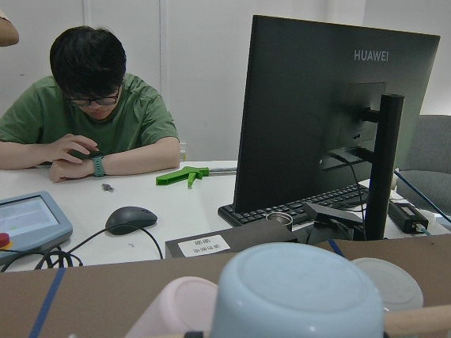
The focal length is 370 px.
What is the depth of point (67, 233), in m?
0.727
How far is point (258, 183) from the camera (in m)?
0.613
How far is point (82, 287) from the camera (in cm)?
46.6
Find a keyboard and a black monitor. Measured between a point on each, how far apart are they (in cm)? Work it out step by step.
Keyboard: pixel (343, 197), depth: about 98.2 cm
Black monitor: pixel (317, 73), depth: about 60.1 cm
Difference across the image: about 29.1 cm
Depth difference = 98.2 - 60.1 = 38.1 cm
Distance = sqrt(difference across the image^2 + depth difference^2) = sqrt(29.1^2 + 38.1^2) = 47.9 cm
